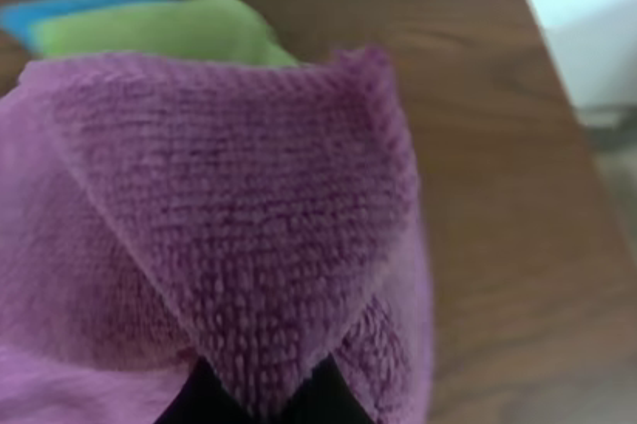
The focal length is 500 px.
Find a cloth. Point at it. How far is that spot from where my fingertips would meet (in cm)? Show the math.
Where the fingertips would meet: pixel (260, 336), depth ≈ 9.5 cm
Cloth: pixel (201, 28), depth ≈ 30.8 cm
Ahead = object depth − fingertip depth = 30.8 − 9.5 = 21.3 cm
Right of the fingertips ≈ -3.6 cm
Down from the fingertips ≈ -11.1 cm
Distance = √(ahead² + right² + down²) = √(21.3² + (-3.6)² + (-11.1)²) = 24.3 cm
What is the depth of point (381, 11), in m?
0.434
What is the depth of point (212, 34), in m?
0.308
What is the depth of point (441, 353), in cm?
34.0
